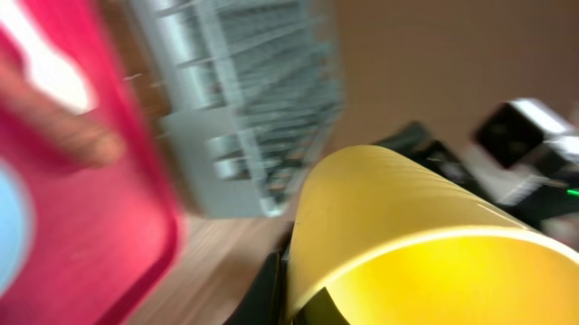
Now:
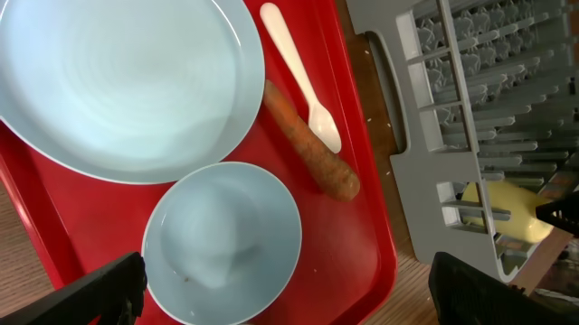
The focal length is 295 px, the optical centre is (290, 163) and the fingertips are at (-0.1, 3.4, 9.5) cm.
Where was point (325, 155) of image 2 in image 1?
[60, 114]
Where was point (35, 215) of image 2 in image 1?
out of view
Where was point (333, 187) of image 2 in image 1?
[78, 152]
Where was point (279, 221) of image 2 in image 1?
out of view
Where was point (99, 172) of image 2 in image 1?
out of view
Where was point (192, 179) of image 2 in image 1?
out of view
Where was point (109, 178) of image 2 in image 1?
out of view
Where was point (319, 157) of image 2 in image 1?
[50, 117]
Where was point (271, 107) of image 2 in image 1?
out of view
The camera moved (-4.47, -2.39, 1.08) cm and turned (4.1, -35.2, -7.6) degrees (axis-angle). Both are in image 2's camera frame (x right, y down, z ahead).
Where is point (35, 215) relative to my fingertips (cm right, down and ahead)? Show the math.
Match in image 1: out of view, so can't triangulate
Depth by eye ≈ 18.4 cm
Right of the camera ≈ -16.1 cm
Down from the camera ≈ 3.3 cm
Offset = (right, down, depth) - fingertips = (-16.1, 3.3, 18.4) - (-0.1, 3.4, 9.5) = (-16.0, -0.1, 8.9) cm
Between the fingers? no
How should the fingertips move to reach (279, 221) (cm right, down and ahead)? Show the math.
Match in image 1: out of view, so can't triangulate
Depth by eye ≈ 25.2 cm
Right of the camera = (x - centre x) × depth / focal length = (279 - 290) × 25.2 / 295 = -0.9 cm
Down from the camera = (y - centre y) × depth / focal length = (221 - 163) × 25.2 / 295 = 5.0 cm
Offset = (right, down, depth) - fingertips = (-0.9, 5.0, 25.2) - (-0.1, 3.4, 9.5) = (-0.8, 1.6, 15.7) cm
Between the fingers? no
